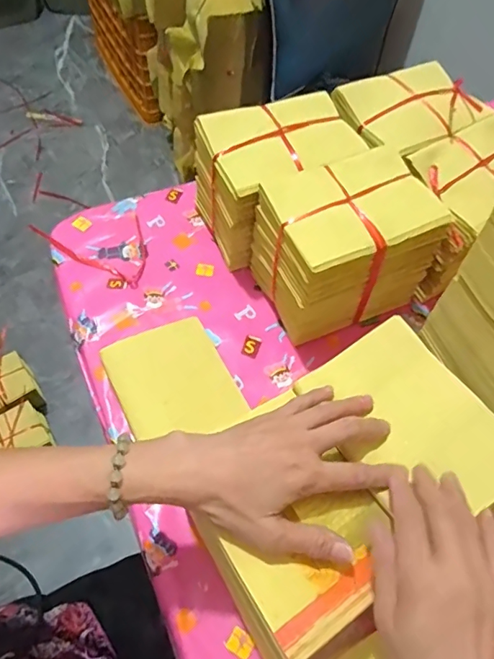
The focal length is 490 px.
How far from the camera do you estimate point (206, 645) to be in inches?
15.92

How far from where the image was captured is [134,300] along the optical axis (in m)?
0.573

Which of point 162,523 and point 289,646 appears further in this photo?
point 162,523

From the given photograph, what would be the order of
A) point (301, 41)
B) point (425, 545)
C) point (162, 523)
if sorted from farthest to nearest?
1. point (301, 41)
2. point (162, 523)
3. point (425, 545)

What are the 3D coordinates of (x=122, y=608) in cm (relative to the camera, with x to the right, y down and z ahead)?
(-15.7, 35.1, 61.6)

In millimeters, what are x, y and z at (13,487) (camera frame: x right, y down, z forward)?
(-149, 100, 312)

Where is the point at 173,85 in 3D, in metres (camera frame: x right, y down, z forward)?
(-0.228, -0.753, 1.510)

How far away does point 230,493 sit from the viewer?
0.324 metres

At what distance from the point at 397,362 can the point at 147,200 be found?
0.398m

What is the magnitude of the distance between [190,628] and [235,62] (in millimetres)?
1212

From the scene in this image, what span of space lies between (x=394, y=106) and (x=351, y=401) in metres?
0.365

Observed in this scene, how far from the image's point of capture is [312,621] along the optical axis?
322 mm

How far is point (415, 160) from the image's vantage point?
1.711 feet

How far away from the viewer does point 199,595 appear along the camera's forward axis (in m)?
0.423

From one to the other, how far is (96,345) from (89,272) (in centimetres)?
9.7

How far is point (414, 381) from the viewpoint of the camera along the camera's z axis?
411mm

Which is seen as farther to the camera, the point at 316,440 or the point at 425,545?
the point at 316,440

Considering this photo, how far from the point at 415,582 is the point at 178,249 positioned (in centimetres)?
44.9

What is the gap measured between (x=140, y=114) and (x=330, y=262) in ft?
5.307

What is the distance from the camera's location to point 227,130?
0.539 meters

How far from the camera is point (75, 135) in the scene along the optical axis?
1.745m

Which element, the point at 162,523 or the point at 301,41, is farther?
the point at 301,41

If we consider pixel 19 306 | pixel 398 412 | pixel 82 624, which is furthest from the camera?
pixel 19 306
